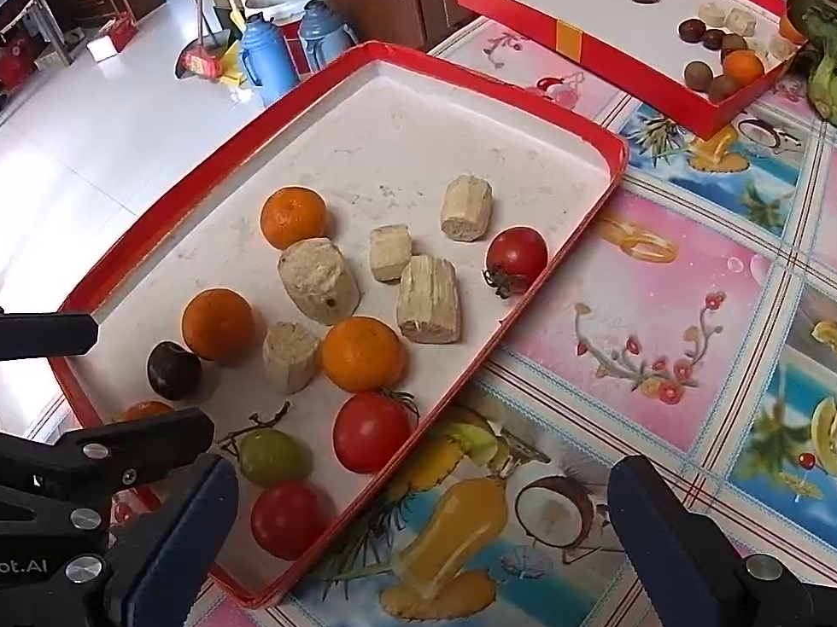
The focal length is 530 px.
Q1. Cropping in from just one edge, from which edge, bottom or top, would the red tomato at (374, 424) survive longer than the beige chunk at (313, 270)?
[1] bottom
[2] top
A1. [2]

Q2. In top-left-origin pixel coordinates, is the y of the red tomato at (374, 424) minus the y of the beige chunk positive or negative?
[1] positive
[2] negative
A2. [1]

